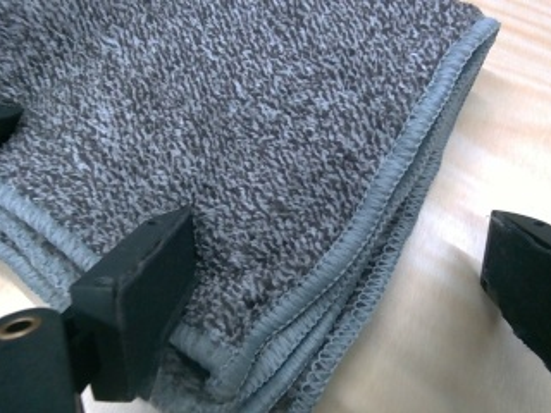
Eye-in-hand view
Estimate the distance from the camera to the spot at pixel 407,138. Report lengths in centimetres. Approximately 8.9 cm.
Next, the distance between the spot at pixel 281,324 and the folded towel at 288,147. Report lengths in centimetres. Approximately 4.4 cm.
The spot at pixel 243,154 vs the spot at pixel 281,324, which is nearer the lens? The spot at pixel 281,324.
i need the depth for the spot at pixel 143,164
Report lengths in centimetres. Approximately 10.2 cm.
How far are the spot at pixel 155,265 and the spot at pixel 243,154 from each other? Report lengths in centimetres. Approximately 4.3 cm.
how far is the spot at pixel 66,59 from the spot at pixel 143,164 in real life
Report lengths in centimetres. Approximately 4.8 cm.
